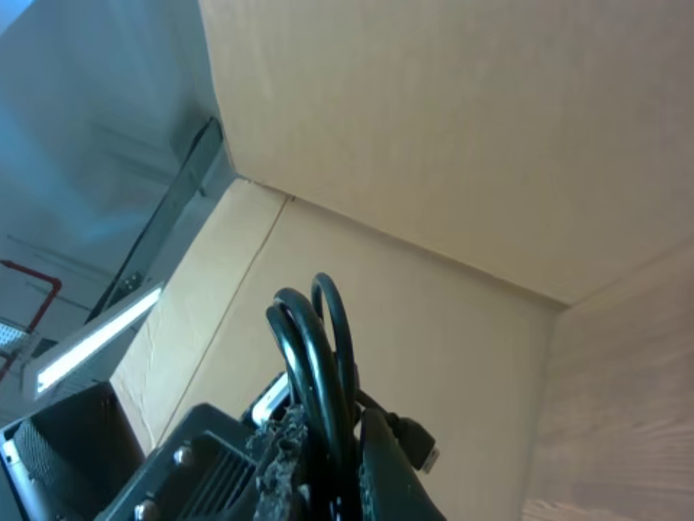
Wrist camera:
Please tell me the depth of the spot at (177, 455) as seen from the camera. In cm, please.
17.2 cm
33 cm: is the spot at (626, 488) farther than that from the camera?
yep
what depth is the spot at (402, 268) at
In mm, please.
1072 mm
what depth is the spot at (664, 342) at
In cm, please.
64.2 cm
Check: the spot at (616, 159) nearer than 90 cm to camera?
yep
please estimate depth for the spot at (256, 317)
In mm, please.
1023 mm
